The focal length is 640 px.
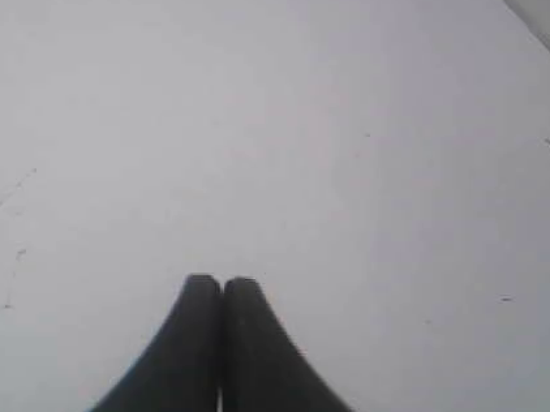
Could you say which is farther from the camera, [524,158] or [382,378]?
[524,158]

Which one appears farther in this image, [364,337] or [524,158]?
[524,158]

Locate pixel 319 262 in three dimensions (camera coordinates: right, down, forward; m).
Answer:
(0.022, 0.028, 0.331)

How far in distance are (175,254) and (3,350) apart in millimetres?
92

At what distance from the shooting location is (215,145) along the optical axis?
0.399m

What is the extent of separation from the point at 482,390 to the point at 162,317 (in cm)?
14.2

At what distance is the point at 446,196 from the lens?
1.211ft

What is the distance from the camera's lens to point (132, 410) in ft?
0.246

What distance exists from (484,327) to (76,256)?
20.0 centimetres

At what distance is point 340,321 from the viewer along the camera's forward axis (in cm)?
30.6

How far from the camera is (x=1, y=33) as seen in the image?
0.505m

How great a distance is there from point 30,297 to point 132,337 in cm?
5.8

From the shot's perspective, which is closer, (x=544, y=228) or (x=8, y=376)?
(x=8, y=376)

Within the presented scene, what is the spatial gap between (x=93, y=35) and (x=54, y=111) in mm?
108

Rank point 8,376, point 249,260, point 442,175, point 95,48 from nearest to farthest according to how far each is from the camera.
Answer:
point 8,376 → point 249,260 → point 442,175 → point 95,48

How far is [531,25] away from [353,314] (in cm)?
35.2

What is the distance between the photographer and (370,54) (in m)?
0.484

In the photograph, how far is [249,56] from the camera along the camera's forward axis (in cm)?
47.9

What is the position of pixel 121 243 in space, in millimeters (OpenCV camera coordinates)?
(-81, 20, 338)

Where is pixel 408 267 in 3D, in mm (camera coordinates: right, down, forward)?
(66, 30, 330)

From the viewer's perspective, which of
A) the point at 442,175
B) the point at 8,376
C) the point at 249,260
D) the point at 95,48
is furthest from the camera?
the point at 95,48

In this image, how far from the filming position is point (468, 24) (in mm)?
521

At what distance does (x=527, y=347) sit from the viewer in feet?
0.980
